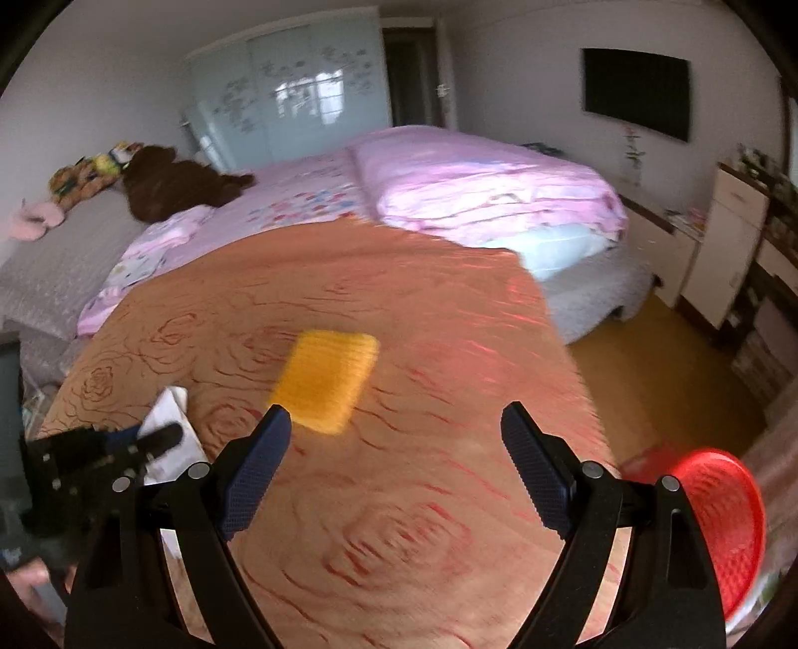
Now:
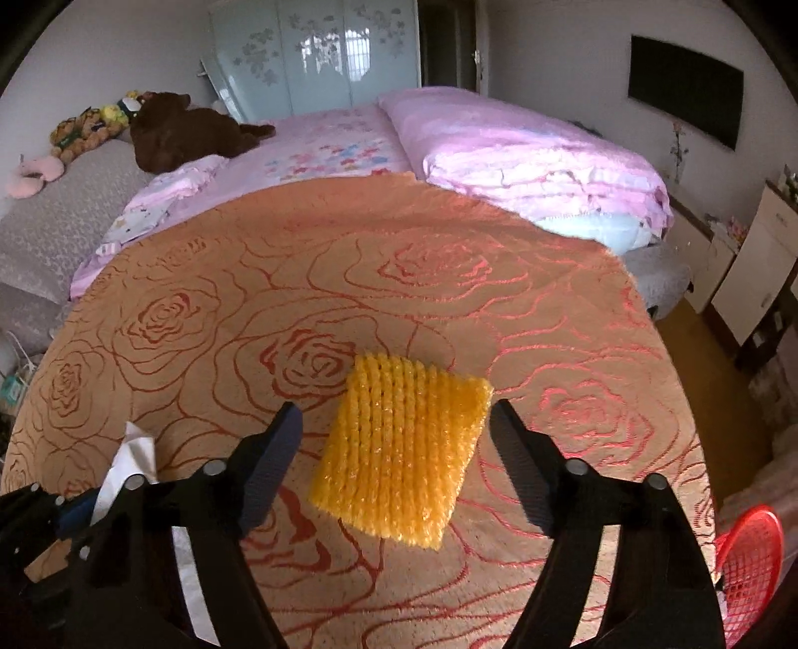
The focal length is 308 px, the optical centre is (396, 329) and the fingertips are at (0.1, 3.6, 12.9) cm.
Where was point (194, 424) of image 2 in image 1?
[204, 386]
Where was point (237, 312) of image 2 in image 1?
[231, 321]
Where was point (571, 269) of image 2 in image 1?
[466, 270]
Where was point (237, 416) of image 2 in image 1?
[231, 377]
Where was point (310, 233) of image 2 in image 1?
[281, 267]
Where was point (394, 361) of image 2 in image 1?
[318, 330]
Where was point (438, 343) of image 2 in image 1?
[353, 324]
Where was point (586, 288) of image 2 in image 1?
[475, 281]
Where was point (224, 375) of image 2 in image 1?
[222, 356]
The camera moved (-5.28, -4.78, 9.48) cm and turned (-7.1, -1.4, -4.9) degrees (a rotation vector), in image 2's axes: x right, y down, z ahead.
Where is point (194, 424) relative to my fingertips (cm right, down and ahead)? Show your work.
Match in image 1: (204, 386)
Lens distortion: too large to triangulate
Estimated depth ≈ 14.1 cm
Right of the camera ≈ -11.4 cm
Down from the camera ≈ 5.4 cm
Offset = (right, down, depth) - fingertips = (-11.4, 5.4, 14.1) - (0.1, 3.6, 12.9) = (-11.5, 1.8, 1.2) cm
Is that point where the fingertips would close? no
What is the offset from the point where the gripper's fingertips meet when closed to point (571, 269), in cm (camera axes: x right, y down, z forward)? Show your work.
Match in image 1: (466, 270)
Lens distortion: too large to triangulate
Estimated depth ≈ 22.2 cm
Right of the camera ≈ 14.5 cm
Down from the camera ≈ -5.0 cm
Offset = (right, down, depth) - fingertips = (14.5, -5.0, 22.2) - (0.1, 3.6, 12.9) = (14.4, -8.6, 9.3) cm
Is that point where the fingertips would close? no
